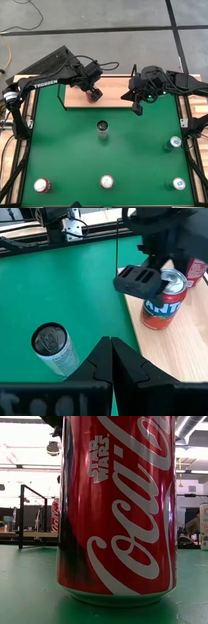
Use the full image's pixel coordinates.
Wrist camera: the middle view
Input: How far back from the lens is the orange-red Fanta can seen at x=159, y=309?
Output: approximately 0.32 meters
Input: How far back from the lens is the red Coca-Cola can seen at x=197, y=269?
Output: approximately 0.40 meters
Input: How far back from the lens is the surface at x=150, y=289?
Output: approximately 0.23 meters
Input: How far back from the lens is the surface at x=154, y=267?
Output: approximately 0.26 meters
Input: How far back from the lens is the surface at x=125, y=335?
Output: approximately 0.44 meters
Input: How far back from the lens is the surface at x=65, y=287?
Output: approximately 0.52 meters
